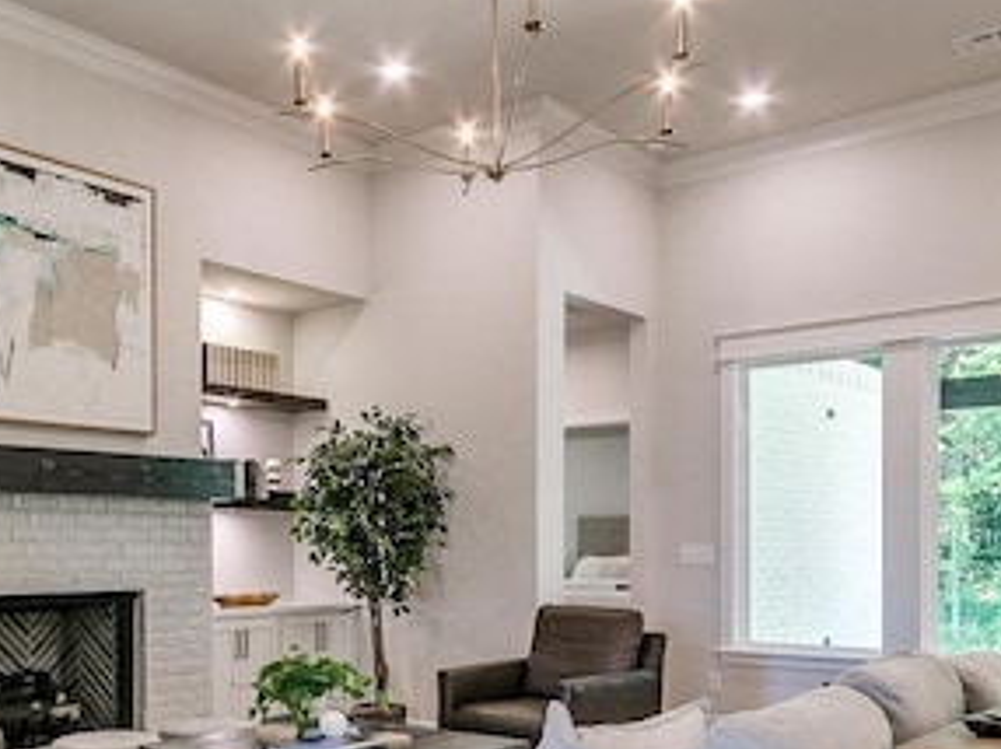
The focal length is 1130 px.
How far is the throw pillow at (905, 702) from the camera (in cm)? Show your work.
Endpoints: (837, 683), (961, 683)
Actual span ≈ 29.2 cm
Apparent span = 961 - 837 = 124 px
Depth = focal length × actual span / apparent span = 1130 × 29.2 / 124 = 266.1 cm
